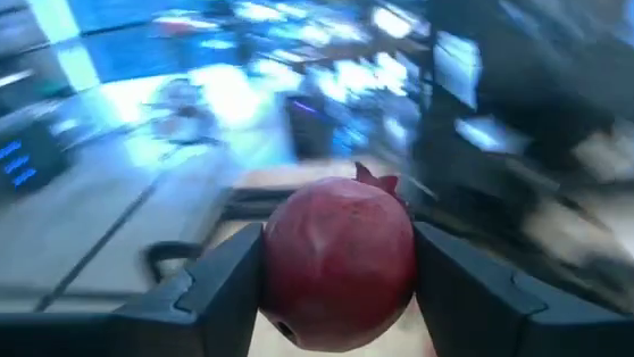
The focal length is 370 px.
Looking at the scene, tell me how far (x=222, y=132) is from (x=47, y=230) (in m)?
1.491

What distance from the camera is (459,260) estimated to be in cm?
8.1

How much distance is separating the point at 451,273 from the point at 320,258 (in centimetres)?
3.0

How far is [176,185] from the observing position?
2.667 metres

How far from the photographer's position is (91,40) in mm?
3481

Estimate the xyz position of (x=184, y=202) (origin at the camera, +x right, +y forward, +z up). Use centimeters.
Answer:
(-88.7, 244.1, -16.3)

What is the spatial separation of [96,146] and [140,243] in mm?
1844

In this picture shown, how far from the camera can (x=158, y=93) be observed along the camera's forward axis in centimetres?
342.6

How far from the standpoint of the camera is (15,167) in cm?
297.1

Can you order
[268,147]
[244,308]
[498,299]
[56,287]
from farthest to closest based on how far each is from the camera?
[268,147], [56,287], [244,308], [498,299]

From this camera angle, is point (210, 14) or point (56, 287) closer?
point (56, 287)

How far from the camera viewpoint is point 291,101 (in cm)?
240.4

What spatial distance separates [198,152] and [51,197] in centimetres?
117.5

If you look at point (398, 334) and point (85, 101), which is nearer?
point (398, 334)

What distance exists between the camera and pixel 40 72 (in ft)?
10.852

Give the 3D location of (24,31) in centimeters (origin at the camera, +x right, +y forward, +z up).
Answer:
(-265.2, 322.1, 133.3)

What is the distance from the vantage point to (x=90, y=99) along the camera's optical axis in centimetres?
350.8

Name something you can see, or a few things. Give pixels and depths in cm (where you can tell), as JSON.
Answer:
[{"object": "red pomegranate-like fruit", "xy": [339, 264], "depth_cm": 9.0}, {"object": "small crown", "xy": [374, 180]}]
